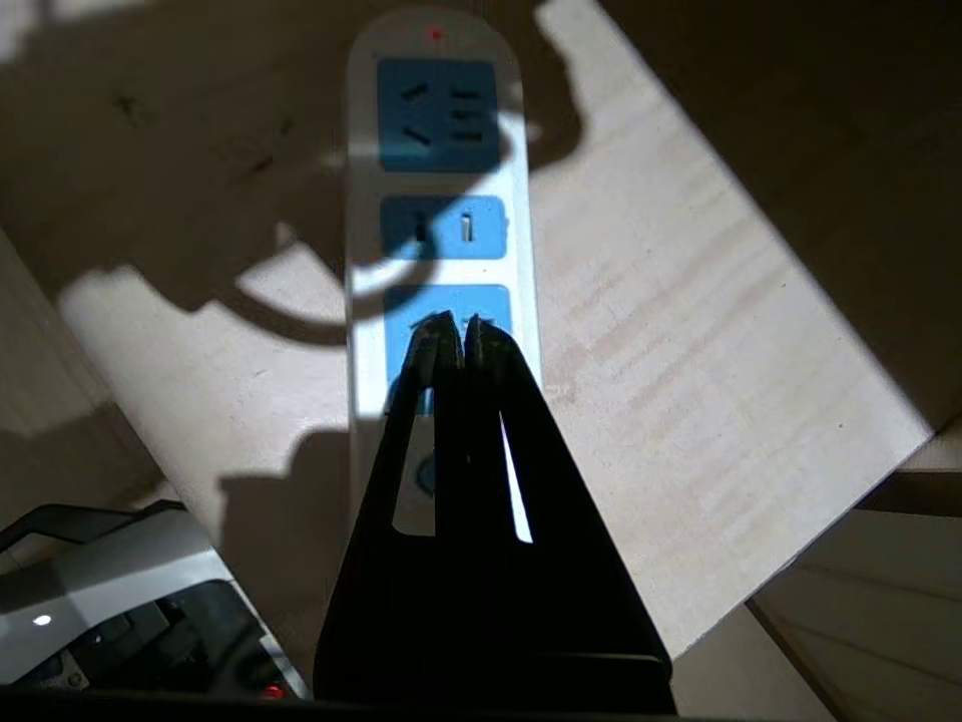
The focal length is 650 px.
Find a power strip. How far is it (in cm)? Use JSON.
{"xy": [438, 168], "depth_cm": 17.7}
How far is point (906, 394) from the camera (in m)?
0.224
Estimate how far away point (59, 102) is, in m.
0.213
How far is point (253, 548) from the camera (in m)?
0.196
